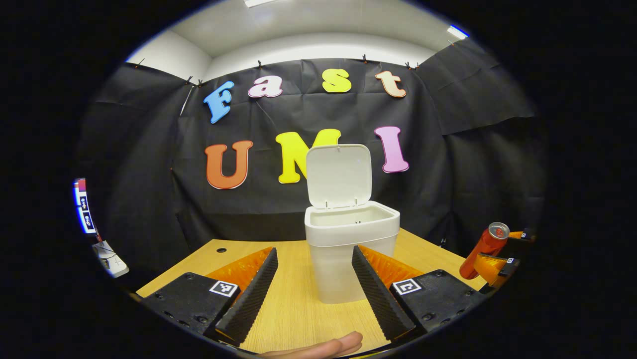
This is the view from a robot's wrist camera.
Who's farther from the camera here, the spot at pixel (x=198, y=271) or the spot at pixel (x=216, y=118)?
the spot at pixel (x=216, y=118)

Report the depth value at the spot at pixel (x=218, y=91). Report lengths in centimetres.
71.6 cm

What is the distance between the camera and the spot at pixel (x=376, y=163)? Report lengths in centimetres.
77.1 cm

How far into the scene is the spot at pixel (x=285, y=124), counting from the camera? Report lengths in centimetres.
77.2 cm

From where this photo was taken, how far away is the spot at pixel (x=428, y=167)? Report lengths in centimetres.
74.6 cm

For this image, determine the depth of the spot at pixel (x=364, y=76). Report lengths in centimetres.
80.9 cm

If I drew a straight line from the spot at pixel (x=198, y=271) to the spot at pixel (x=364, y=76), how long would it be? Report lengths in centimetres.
146.4 cm

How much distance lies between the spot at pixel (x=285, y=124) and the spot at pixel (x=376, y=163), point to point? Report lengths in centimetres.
52.4 cm

